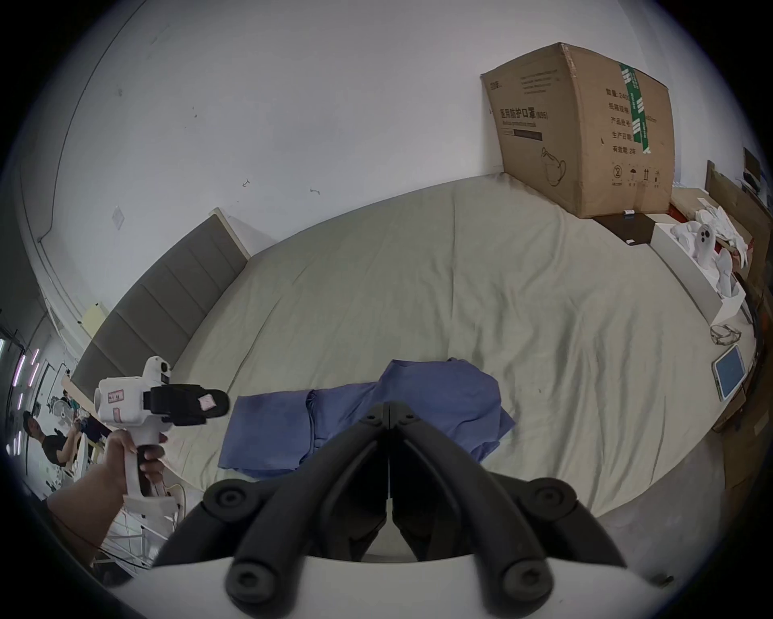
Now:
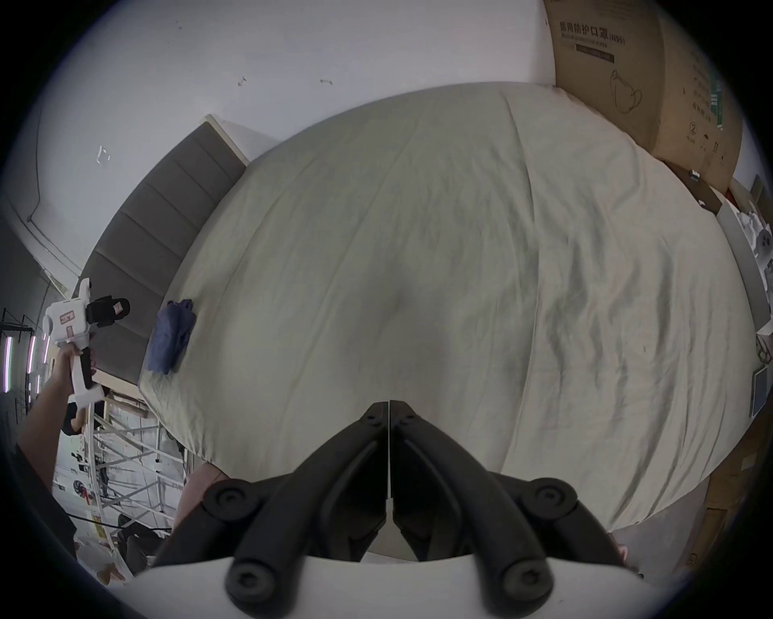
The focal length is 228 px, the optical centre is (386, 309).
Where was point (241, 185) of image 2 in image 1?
[245, 278]
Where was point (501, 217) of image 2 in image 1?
[428, 319]
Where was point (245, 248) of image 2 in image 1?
[252, 339]
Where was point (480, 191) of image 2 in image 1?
[417, 299]
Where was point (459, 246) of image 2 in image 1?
[398, 342]
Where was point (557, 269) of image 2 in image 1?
[463, 349]
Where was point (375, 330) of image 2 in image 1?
[345, 399]
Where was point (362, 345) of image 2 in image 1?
[336, 409]
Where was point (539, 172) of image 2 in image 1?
[464, 275]
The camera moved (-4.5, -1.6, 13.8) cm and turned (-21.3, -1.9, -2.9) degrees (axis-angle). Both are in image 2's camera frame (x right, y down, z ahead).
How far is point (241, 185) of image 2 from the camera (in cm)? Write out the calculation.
Match in image 1: (245, 278)
Lens distortion: too large to triangulate
Depth ~ 70.5 cm
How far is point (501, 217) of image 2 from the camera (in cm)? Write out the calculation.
Match in image 1: (428, 319)
Lens distortion: too large to triangulate
Depth ~ 23.2 cm
